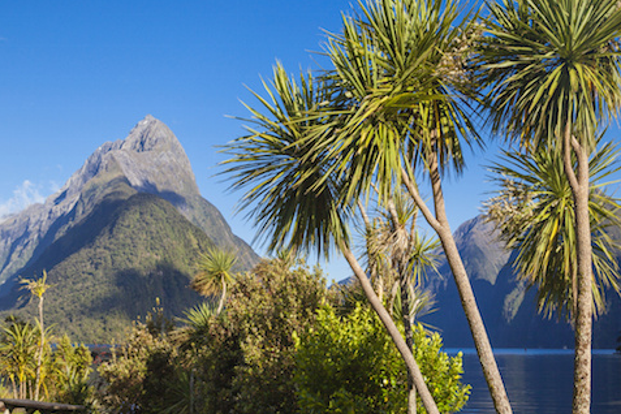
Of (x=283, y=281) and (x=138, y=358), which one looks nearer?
(x=283, y=281)

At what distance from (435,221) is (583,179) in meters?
1.74

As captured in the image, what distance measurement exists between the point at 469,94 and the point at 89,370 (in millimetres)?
21247

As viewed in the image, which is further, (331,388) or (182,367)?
(182,367)

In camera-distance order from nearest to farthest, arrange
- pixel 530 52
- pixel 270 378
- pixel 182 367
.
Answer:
pixel 530 52
pixel 270 378
pixel 182 367

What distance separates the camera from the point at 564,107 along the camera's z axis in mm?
6380

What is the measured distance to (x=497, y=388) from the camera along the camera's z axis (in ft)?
22.4

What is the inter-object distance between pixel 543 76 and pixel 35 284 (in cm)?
2001

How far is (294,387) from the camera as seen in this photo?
11.5 m

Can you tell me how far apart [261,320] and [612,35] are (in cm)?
903

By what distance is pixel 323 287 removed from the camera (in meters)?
13.5

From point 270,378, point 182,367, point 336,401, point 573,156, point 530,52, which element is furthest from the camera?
point 182,367

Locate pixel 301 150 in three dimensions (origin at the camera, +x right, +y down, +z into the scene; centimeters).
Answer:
(-11, -73, 796)

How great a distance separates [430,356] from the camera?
396 inches

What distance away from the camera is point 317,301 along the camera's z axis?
1316 cm

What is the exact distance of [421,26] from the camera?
7244 mm

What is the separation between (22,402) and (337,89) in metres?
8.56

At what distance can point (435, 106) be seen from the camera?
752 cm

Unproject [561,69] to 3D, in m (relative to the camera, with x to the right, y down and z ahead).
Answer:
(2.69, -1.47, 6.44)

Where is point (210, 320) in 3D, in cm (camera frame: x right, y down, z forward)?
(-247, 283, 1518)

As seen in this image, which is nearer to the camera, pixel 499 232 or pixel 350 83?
pixel 350 83

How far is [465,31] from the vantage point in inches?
288

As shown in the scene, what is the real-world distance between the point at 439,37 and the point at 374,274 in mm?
3755
